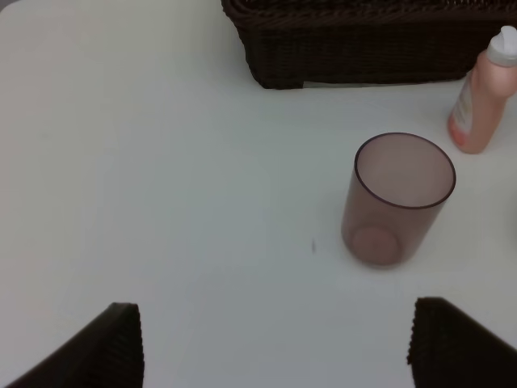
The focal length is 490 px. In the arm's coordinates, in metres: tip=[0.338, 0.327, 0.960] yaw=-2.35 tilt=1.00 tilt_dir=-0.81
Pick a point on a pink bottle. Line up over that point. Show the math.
Pink bottle: at (484, 106)
Spot straight below the gripper: below the picture
Gap right in the picture ≈ 0.203 m
Gap up in the picture ≈ 0.264 m
Picture right, in the arm's axes = (cos(yaw), sin(yaw)) = (cos(-2.35), sin(-2.35)) = (-0.703, -0.711)
Picture up, in the arm's axes = (-sin(yaw), cos(yaw)) = (0.711, -0.703)
Move = gap right × picture right + gap up × picture up = 0.203 × (-0.703, -0.711) + 0.264 × (0.711, -0.703) = (0.045, -0.330) m
Target = tip + move = (0.338, 0.327) + (0.045, -0.330) = (0.383, -0.003) m
Length of the move = √(0.045² + (-0.330)²) = 0.333 m
Lined up to begin with (within 0.02 m)? 0.333 ≥ 0.02, so no
